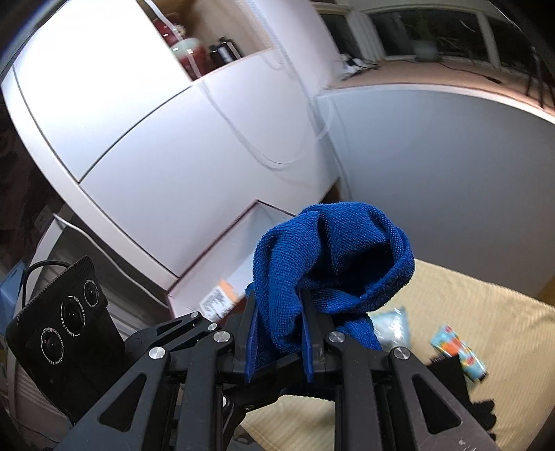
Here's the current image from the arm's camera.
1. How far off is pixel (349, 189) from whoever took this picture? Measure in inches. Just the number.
31.5
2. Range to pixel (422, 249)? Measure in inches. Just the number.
29.0
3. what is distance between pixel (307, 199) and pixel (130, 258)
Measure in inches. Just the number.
21.5
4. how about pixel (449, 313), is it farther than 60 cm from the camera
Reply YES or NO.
NO
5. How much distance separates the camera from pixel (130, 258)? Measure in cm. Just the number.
36.9
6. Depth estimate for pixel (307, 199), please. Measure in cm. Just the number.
69.4
